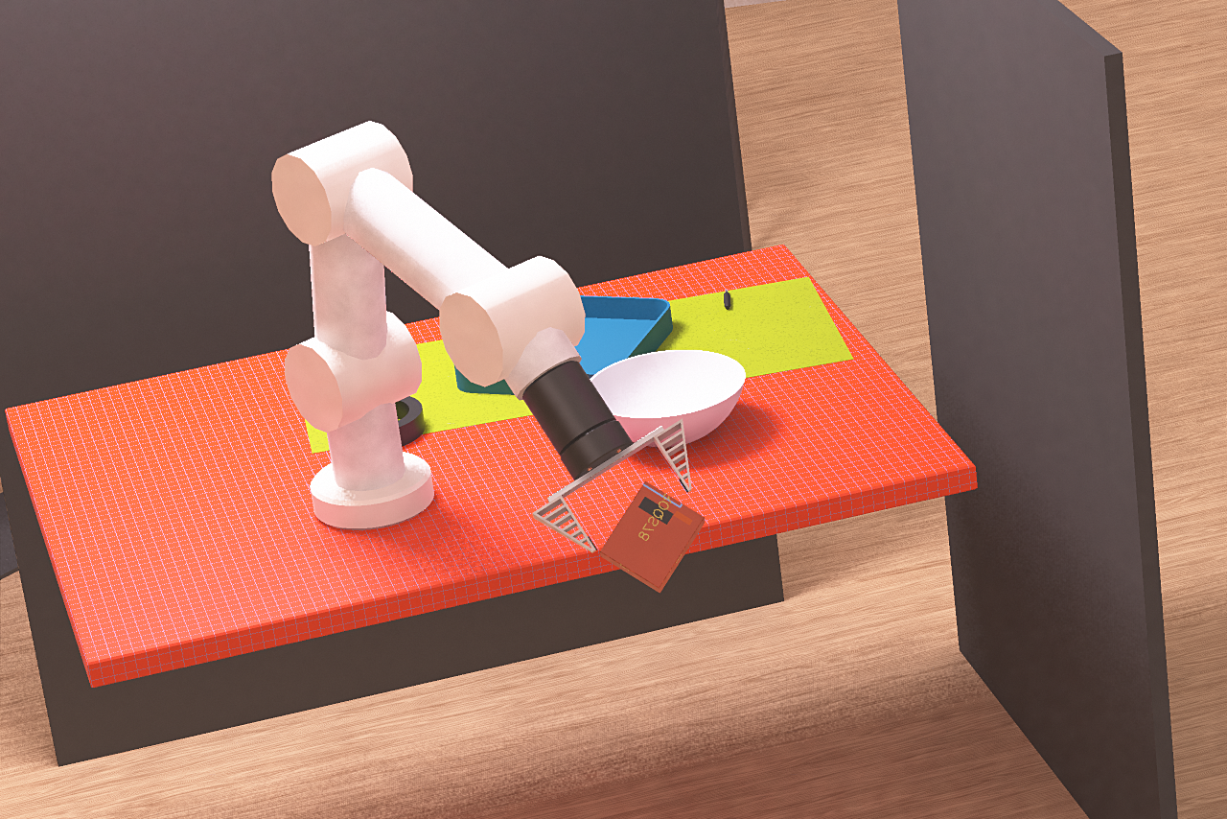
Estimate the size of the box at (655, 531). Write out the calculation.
Actual size ≈ 8.6 cm
Endpoints: (629, 573), (676, 499)
Size in the image = √((676 - 629)² + (573 - 499)²) = 88 px
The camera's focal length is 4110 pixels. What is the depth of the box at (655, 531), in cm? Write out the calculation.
Depth = focal length · actual size / size in the image = 4110 · 8.6 / 88 = 401.7 cm
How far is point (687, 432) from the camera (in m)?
4.438
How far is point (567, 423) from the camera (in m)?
4.060
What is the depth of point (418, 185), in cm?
509.4
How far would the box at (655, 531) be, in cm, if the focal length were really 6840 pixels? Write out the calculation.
Depth = focal length · actual size / size in the image = 6840 · 8.6 / 88 = 668.5 cm
